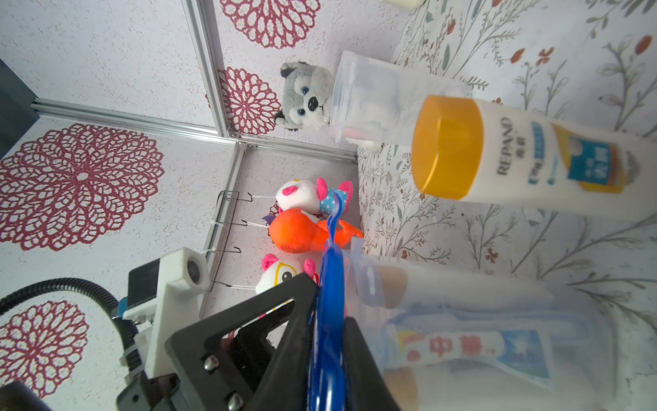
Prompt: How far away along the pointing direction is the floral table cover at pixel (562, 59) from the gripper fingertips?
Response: roughly 12 centimeters

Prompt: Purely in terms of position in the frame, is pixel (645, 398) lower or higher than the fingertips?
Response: lower

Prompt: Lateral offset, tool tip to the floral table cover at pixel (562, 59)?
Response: 16 centimeters to the right

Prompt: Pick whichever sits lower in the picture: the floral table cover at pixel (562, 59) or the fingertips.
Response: the fingertips

